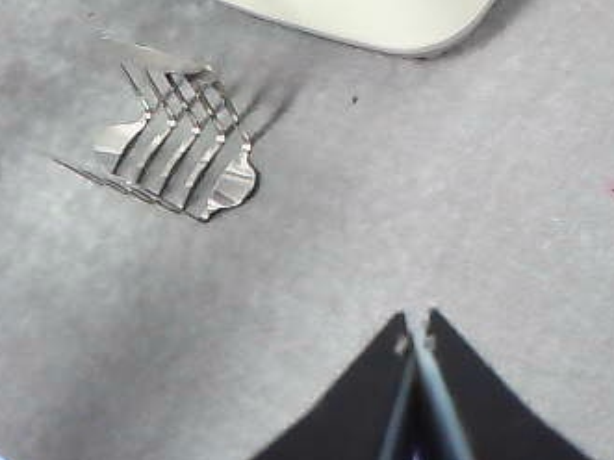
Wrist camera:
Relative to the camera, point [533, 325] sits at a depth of 0.386 m.
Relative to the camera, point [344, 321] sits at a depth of 0.422 m.
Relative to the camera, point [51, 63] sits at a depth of 0.576 m.
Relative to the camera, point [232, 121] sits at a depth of 0.501 m.
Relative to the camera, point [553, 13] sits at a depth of 0.454 m.
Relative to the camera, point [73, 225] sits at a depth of 0.509 m.
